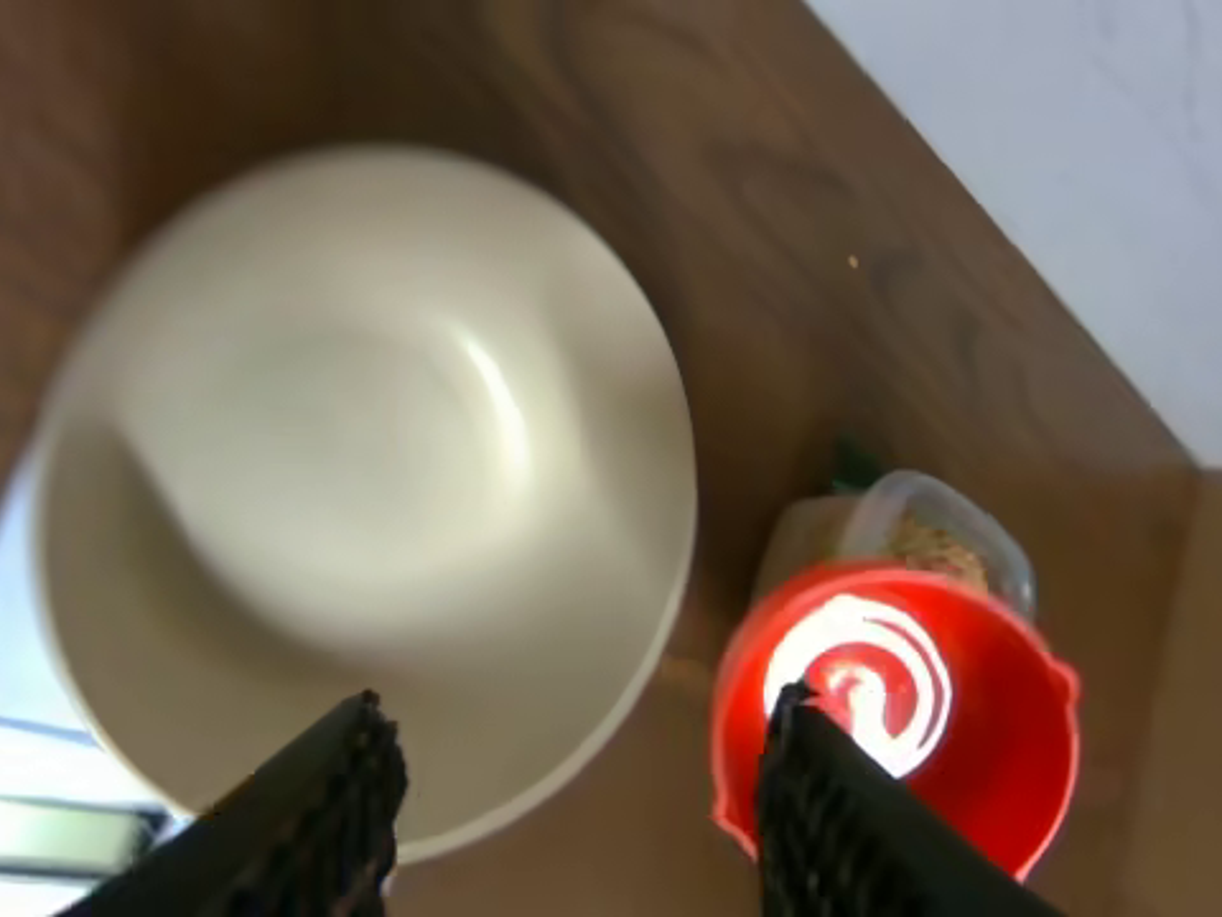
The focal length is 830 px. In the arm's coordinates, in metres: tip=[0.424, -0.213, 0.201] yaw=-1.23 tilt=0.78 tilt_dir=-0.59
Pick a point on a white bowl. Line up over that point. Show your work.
White bowl: at (367, 436)
Going straight down, the gripper lands at: (204, 569)
Offset right in the image ≈ 0.047 m
Offset up in the image ≈ 0.036 m
Image right, in the arm's axes = (cos(yaw), sin(yaw)) = (cos(-1.23), sin(-1.23)) = (0.334, -0.942)
Image up, in the arm's axes = (-sin(yaw), cos(yaw)) = (0.942, 0.334)
Move = offset right · image right + offset up · image up = 0.047 · (0.334, -0.942) + 0.036 · (0.942, 0.334) = (0.050, -0.032) m
New position = tip + move = (0.424, -0.213) + (0.050, -0.032) = (0.474, -0.245) m
Distance to move = √(0.050² + (-0.032)²) = 0.059 m
Lined up before moving (within 0.02 m)? 0.059 ≥ 0.02, so no
